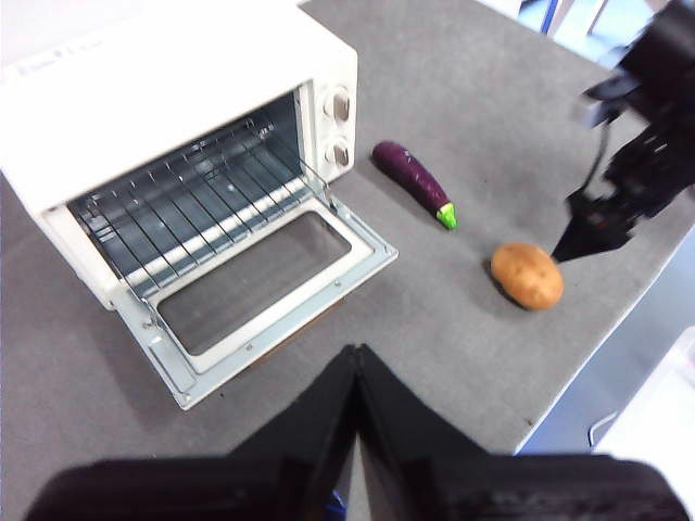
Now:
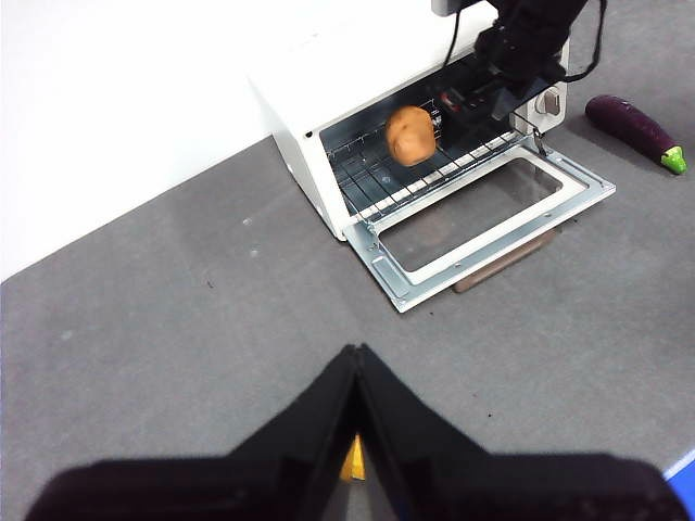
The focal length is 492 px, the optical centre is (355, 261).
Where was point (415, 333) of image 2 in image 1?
[203, 422]
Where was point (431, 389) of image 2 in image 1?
hidden
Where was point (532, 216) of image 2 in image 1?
[323, 283]
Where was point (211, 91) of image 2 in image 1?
out of view
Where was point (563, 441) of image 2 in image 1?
out of view
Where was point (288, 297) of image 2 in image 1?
[43, 386]
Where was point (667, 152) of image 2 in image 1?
[441, 209]
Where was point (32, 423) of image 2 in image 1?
out of view
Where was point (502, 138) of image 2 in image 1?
[293, 186]
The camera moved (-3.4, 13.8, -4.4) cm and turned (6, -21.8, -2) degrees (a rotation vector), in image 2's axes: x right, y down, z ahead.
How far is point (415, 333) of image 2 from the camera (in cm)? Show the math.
Same point in image 1: (203, 422)
Lens distortion: small
Without the rotation = (203, 422) rotated by (-6, 21.8, 2) degrees = (387, 471)
Shift in y = 471 - 333 = 138 px
Pixels from centre = 471 - 261 = 210 px
Depth = (focal length · move down - pixels from centre · move ahead) / shift = (492 · 13.8 - 210 · (-4.4)) / 138 = (6789.6 - (-924)) / 138 = 7713.6 / 138 = 55.9 cm
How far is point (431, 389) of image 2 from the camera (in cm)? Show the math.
Same point in image 1: hidden, so can't triangulate
Depth ≈ 51.8 cm
